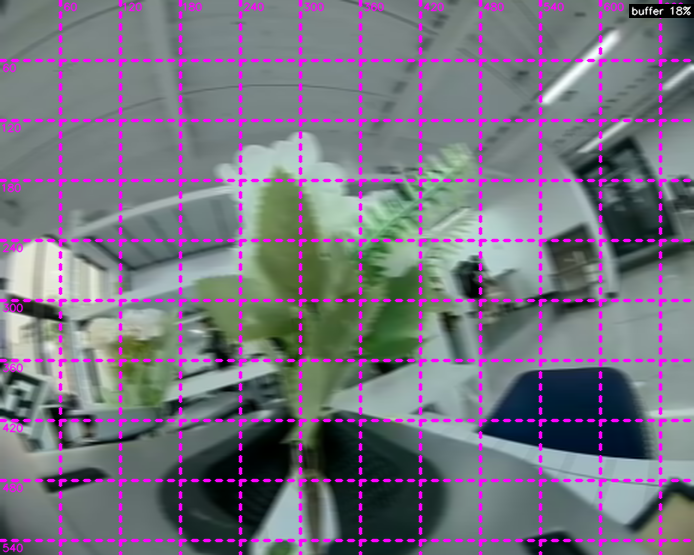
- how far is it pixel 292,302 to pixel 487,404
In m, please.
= 1.592
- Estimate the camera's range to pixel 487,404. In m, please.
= 1.135
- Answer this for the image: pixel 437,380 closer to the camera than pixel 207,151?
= yes
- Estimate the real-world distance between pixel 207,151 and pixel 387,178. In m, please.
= 1.520
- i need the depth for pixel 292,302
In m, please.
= 0.092
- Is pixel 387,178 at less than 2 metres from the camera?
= yes
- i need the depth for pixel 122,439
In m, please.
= 0.106
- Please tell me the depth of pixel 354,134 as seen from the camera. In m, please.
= 2.177
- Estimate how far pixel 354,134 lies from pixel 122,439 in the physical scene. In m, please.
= 2.705
